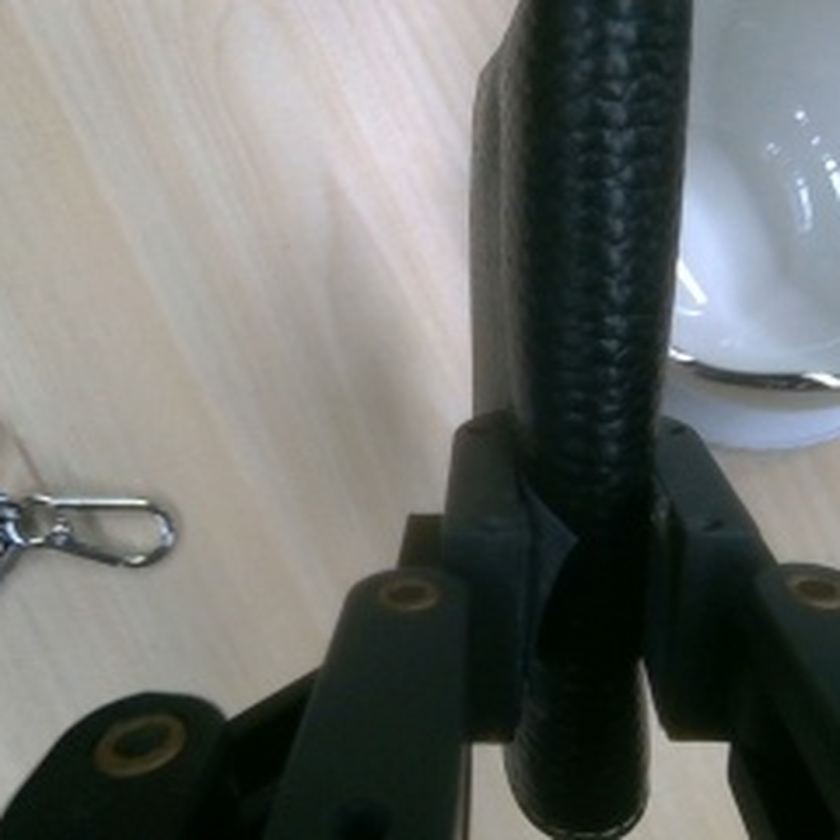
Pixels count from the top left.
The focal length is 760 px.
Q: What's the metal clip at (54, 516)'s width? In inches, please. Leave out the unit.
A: 0.7
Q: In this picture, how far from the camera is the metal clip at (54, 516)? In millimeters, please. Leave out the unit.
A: 237
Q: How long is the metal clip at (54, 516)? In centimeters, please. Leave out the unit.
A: 4.6
